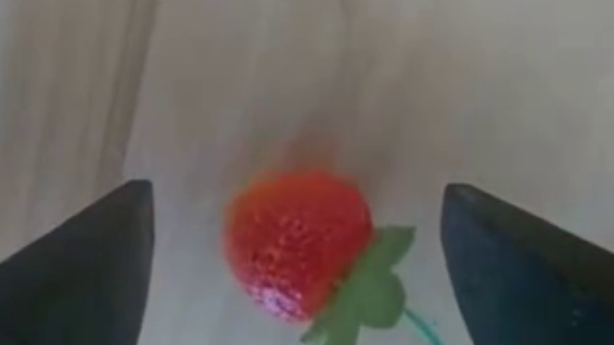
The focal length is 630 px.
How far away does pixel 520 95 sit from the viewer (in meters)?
0.117

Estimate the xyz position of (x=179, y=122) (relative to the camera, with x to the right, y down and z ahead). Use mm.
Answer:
(-23, -9, 113)

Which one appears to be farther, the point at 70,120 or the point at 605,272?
the point at 70,120

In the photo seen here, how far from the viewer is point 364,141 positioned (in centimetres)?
11.7

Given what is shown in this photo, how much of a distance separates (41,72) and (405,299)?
8.1cm

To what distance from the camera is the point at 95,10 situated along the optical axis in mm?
105

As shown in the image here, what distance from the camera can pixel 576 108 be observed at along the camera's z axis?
0.389 ft

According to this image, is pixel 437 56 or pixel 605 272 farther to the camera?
pixel 437 56

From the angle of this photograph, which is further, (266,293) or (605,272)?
(266,293)

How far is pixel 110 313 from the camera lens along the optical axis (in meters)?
0.078

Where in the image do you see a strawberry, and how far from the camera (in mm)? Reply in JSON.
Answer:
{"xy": [297, 239], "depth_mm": 107}

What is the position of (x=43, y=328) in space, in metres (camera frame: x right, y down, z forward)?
(-0.025, 0.015, 0.058)

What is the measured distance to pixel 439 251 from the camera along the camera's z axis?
0.125 meters

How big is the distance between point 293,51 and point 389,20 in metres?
0.018

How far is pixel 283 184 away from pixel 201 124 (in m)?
0.019

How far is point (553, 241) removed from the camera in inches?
3.43

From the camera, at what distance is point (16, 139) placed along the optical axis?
0.111 meters

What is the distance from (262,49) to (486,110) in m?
0.042
